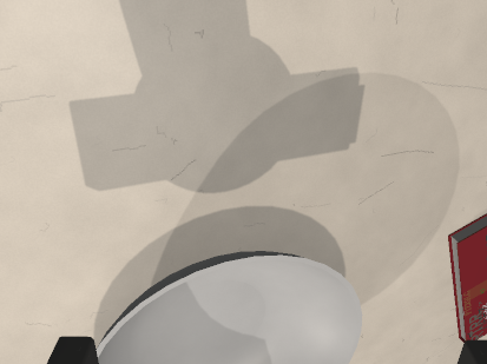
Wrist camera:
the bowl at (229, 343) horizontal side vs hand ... left
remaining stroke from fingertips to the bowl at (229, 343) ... 5.4 inches
